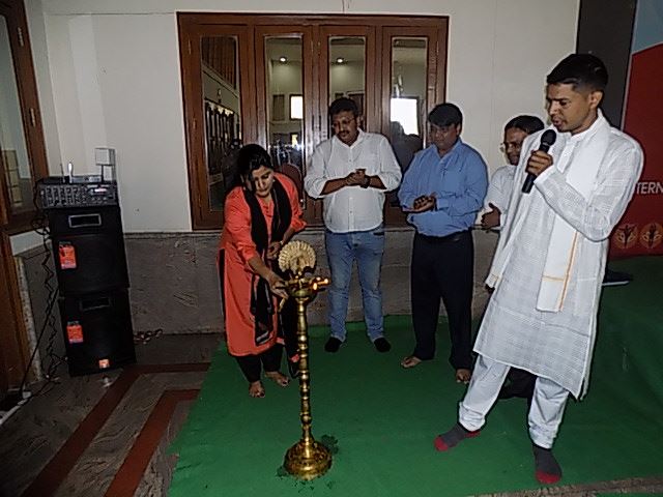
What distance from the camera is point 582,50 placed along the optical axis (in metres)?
3.59

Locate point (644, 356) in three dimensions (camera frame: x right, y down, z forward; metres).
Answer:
(1.65, 0.57, 2.50)

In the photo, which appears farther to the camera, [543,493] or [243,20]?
[243,20]

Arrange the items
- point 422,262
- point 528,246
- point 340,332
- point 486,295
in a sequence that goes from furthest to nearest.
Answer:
point 486,295, point 340,332, point 422,262, point 528,246

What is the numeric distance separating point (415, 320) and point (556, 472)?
1151 millimetres

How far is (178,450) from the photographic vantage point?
224 centimetres

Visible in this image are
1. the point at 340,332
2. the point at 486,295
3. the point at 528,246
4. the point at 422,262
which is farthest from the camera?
the point at 486,295

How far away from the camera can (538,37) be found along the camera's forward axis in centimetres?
358

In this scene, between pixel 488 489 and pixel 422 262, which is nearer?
pixel 488 489

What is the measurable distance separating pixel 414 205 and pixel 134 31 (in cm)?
237

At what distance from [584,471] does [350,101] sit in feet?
7.27

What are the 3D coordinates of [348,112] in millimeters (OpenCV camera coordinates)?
(102, -814, 2838)

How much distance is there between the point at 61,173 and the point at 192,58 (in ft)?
4.18

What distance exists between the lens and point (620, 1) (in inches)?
130

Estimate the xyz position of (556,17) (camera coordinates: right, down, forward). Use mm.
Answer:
(1689, -1736, 3561)

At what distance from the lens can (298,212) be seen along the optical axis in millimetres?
2594

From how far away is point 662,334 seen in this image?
239 centimetres

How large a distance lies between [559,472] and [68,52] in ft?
12.7

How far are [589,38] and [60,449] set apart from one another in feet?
14.0

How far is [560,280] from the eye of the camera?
172 centimetres

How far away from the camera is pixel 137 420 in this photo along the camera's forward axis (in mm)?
2543

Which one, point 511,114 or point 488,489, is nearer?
point 488,489

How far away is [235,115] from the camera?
140 inches
